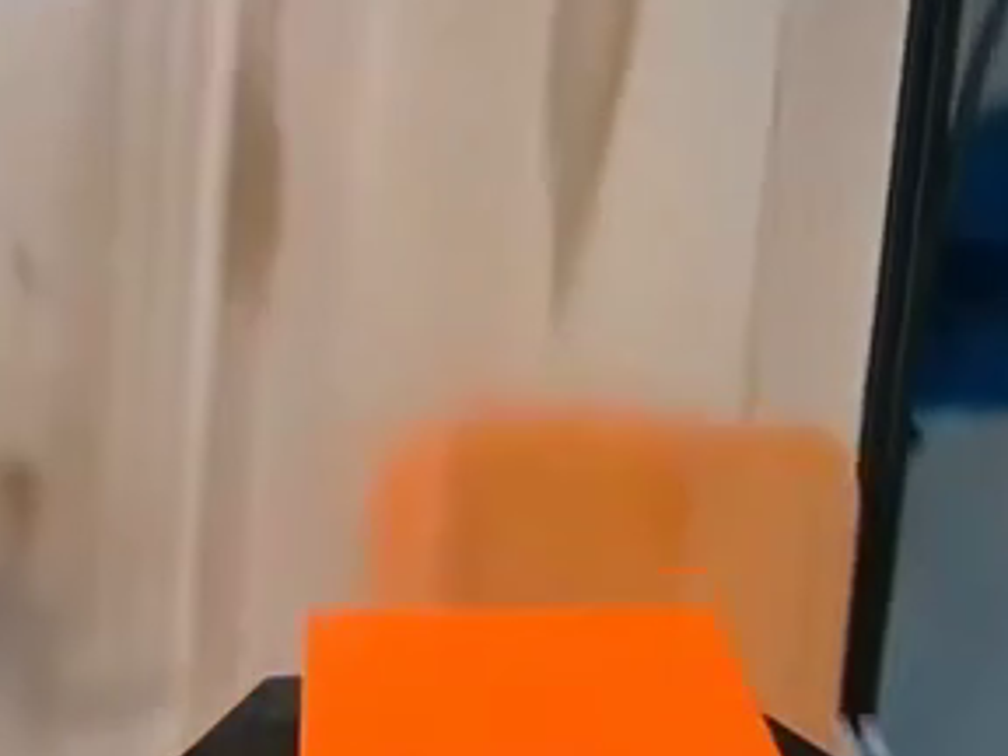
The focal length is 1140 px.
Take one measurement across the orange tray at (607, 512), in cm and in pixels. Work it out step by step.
Physical size ≈ 13.8 cm
Edge pixels: (369, 526), (848, 586)
Size in pixels = √((848 - 369)² + (586 - 526)²) = 483 px
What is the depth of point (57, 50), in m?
0.292
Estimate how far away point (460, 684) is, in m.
0.080
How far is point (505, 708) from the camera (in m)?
0.078
